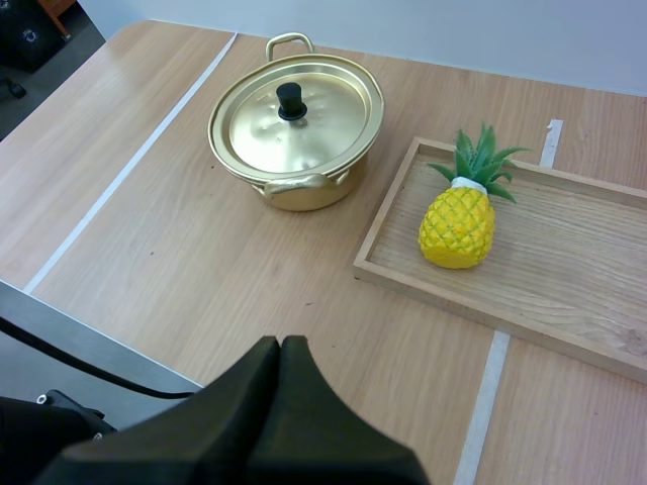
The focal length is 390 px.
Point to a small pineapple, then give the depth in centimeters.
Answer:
(457, 223), 30.0 centimeters

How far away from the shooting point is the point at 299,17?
1.717 feet

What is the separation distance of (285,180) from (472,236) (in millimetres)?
150

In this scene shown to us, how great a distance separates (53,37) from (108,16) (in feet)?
6.024

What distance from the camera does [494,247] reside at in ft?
1.144

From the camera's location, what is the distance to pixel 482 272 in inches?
13.33

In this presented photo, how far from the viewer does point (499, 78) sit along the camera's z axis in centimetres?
46.5

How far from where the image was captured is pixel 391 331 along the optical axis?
33.3cm

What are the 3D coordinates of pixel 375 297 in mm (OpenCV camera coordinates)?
(44, 46, 351)

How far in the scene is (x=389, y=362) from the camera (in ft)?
1.054

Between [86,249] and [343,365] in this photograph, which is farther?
[86,249]

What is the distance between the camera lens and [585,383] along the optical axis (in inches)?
11.52

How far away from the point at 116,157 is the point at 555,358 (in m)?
0.523

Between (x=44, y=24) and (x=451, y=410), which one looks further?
(x=44, y=24)

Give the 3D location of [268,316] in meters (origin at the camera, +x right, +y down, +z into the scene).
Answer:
(-0.052, 0.064, 0.356)

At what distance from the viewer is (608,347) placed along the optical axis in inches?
11.08

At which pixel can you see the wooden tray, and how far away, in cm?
[566,273], 32.8 cm

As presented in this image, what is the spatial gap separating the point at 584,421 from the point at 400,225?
8.23 inches

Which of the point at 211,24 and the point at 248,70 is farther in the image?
the point at 211,24
